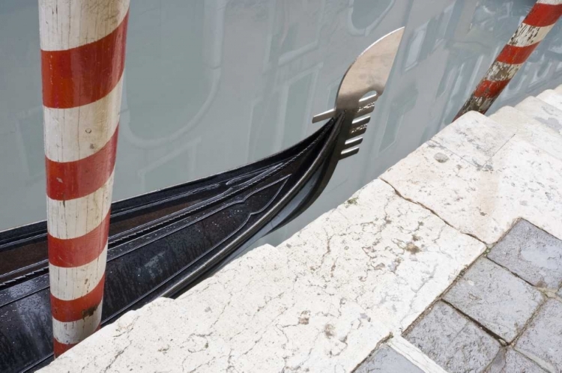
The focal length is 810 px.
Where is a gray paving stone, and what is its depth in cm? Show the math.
Location: (494, 298)
Edges: (458, 281), (531, 314)
Apparent span = √((531 − 458)² + (314 − 281)²) = 80 px
Actual span ≈ 31.1 cm
Distance = focal length × actual span / apparent span = 810 × 31.1 / 80 = 314.9 cm
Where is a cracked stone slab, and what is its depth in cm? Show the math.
Location: (381, 255)
Edges: (281, 244), (473, 261)
Apparent span = √((473 − 281)² + (261 − 244)²) = 193 px
Actual span ≈ 76.6 cm
Distance = focal length × actual span / apparent span = 810 × 76.6 / 193 = 321.5 cm
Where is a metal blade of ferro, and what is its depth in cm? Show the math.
Location: (362, 85)
Edges: (339, 159), (401, 27)
Apparent span = √((401 − 339)² + (159 − 27)²) = 146 px
Actual span ≈ 62.2 cm
Distance = focal length × actual span / apparent span = 810 × 62.2 / 146 = 345.1 cm
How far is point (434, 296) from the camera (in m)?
3.081
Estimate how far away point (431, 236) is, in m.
3.330
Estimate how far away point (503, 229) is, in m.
3.428
